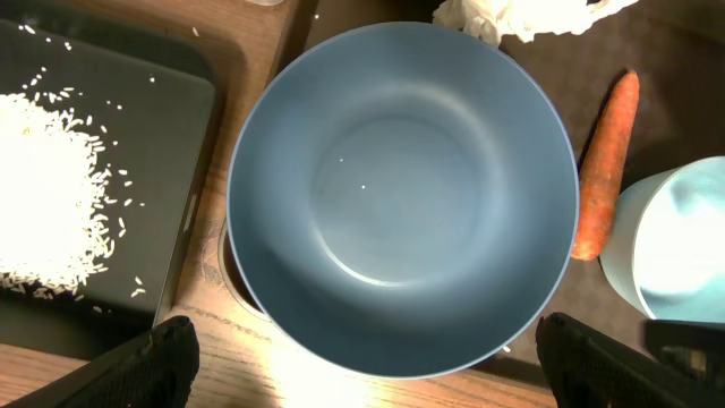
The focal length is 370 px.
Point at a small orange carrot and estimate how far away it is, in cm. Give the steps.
Location: (603, 168)
Edge pixels: (583, 260), (622, 77)
Apparent size = √((622 − 583)² + (260 − 77)²) = 187 px
Real size ≈ 13.0 cm
Depth = focal length × real size / apparent size = 370 × 13.0 / 187 = 25.7 cm
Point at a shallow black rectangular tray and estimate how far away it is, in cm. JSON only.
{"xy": [162, 128], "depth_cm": 23.8}
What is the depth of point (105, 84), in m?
0.234
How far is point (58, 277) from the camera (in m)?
0.236
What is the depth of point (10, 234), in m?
0.233
